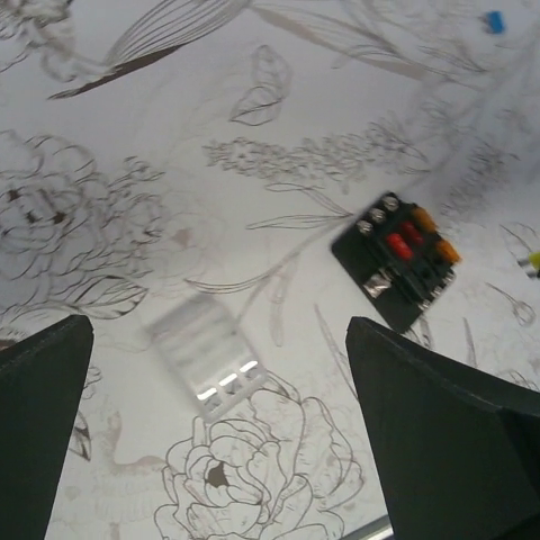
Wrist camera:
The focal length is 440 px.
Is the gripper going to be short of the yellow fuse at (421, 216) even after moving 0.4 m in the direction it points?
no
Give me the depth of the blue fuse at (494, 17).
The blue fuse at (494, 17) has a depth from the camera of 0.380 m.
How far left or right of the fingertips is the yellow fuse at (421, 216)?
To line the gripper up with the yellow fuse at (421, 216), it needs to move 0.145 m right.
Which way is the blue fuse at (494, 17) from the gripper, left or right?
Measured against the claw, the blue fuse at (494, 17) lies right.
